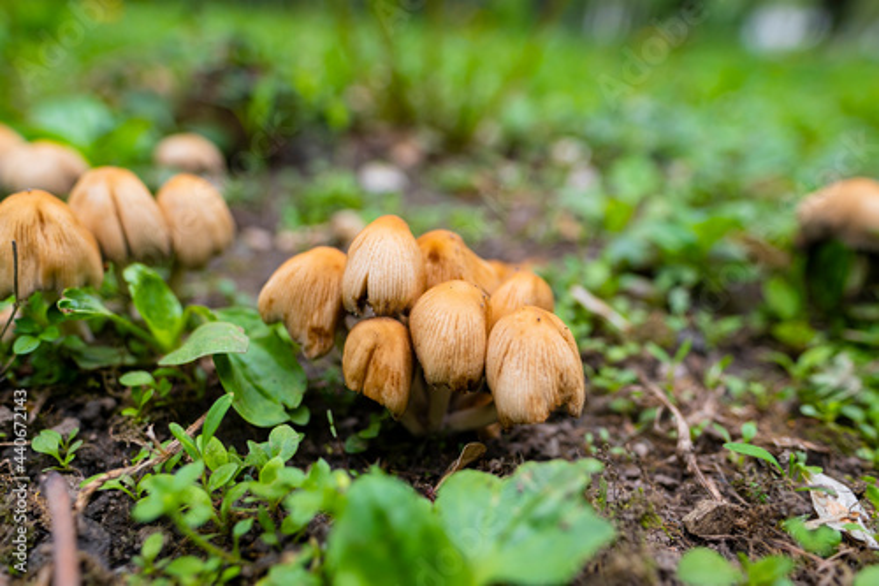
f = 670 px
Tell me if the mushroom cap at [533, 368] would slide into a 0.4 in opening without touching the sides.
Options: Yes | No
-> No
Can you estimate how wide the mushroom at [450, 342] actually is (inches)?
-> 0.7 in.
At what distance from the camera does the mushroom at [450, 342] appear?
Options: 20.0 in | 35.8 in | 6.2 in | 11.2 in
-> 6.2 in
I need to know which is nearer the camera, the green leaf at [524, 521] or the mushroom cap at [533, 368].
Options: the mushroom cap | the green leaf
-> the green leaf
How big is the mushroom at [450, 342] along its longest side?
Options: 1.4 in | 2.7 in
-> 1.4 in
